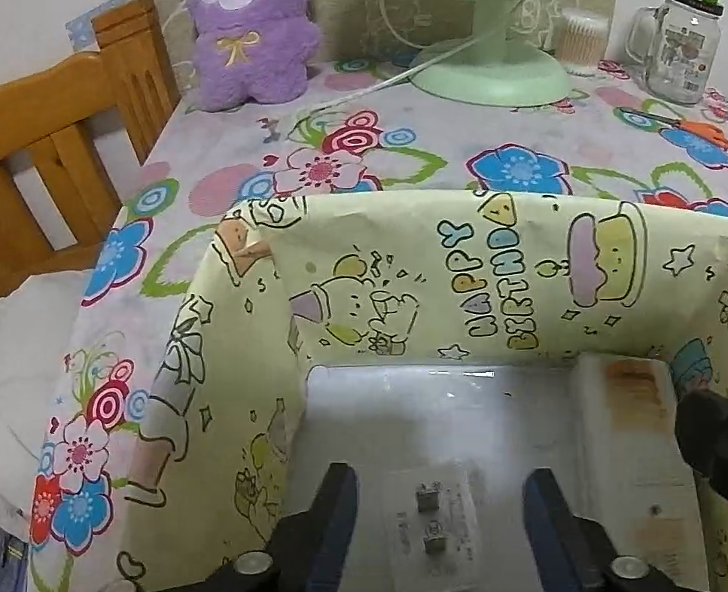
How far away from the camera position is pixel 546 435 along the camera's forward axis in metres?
0.18

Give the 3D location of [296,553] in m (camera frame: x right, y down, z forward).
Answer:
(-0.014, 0.046, 0.075)

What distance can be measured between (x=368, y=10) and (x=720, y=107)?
0.45 meters

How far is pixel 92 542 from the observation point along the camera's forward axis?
171mm

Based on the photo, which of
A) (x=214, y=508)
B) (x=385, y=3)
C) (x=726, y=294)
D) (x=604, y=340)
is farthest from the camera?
(x=385, y=3)

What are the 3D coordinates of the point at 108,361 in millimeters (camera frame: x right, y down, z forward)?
(-153, 33, 243)

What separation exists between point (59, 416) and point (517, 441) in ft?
0.81

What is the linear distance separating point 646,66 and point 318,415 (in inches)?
20.74

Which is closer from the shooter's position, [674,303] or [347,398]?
[674,303]

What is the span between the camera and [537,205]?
14.0 centimetres

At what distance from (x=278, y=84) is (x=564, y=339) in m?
0.38

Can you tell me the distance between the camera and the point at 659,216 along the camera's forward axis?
0.441 feet

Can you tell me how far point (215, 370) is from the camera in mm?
127

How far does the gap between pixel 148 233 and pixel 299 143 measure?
143 millimetres

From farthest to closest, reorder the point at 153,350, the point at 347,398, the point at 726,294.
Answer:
1. the point at 153,350
2. the point at 347,398
3. the point at 726,294

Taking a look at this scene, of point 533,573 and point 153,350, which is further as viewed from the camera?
point 153,350

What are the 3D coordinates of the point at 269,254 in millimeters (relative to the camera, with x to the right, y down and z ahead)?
(-33, -15, 158)

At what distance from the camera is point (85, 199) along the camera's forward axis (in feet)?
1.87

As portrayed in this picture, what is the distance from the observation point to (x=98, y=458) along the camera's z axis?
0.20 m

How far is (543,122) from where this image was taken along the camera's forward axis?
37.4cm

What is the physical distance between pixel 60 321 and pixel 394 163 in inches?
12.87

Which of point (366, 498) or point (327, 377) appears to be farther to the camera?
point (327, 377)

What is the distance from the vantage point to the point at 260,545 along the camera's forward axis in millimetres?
131
